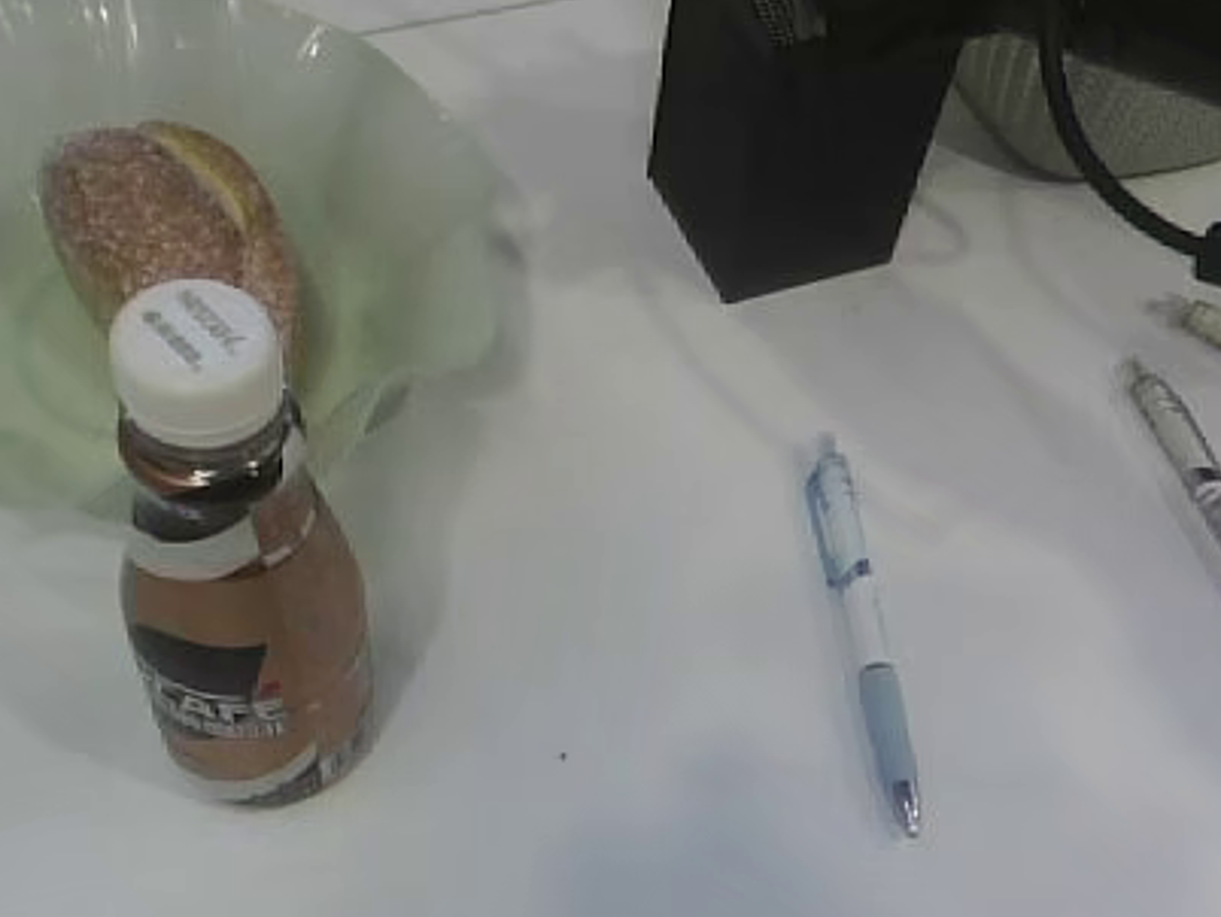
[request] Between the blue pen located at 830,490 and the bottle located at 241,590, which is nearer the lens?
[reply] Should be the bottle.
